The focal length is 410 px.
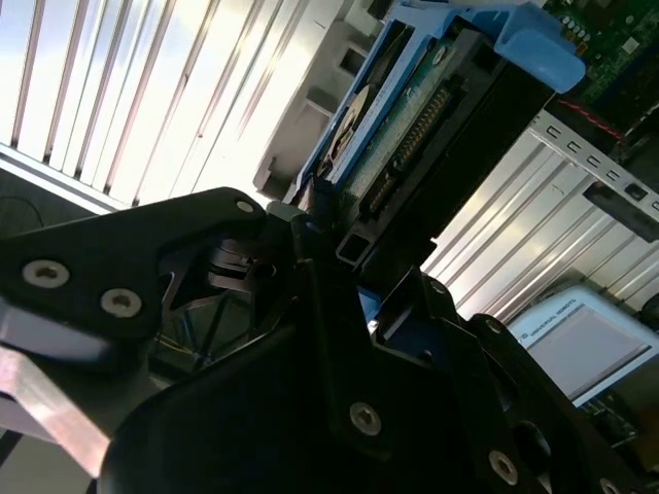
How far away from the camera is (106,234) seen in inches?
3.23

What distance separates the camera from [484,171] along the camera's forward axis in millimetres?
111

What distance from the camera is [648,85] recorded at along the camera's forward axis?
0.391m

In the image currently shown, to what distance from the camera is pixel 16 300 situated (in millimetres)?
62

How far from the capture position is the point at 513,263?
0.578m

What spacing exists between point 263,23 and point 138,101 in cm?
17.5

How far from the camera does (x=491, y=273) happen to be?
0.588 meters

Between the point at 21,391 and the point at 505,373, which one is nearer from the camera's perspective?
the point at 21,391

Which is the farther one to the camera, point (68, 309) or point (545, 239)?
point (545, 239)

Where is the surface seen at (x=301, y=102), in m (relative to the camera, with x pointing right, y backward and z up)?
(-0.031, -0.468, 0.163)

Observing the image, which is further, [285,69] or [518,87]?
[285,69]

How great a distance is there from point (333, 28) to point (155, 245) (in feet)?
1.358

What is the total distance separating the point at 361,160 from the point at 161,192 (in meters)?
0.459

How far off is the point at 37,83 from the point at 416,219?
1.772ft

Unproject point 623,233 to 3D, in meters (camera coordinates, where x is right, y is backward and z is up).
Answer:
(0.399, -0.545, 0.015)

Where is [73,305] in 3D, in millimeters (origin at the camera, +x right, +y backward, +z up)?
(-41, -66, -10)

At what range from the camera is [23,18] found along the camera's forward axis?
43.6cm

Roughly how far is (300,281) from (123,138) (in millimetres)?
495

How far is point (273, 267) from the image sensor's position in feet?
0.389

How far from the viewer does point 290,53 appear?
445mm

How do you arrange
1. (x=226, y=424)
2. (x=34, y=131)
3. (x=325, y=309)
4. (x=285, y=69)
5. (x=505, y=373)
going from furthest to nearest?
(x=34, y=131) → (x=285, y=69) → (x=505, y=373) → (x=325, y=309) → (x=226, y=424)

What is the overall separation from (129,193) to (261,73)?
245 mm

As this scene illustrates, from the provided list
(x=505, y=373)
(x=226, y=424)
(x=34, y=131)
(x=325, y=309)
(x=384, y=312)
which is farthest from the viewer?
(x=34, y=131)
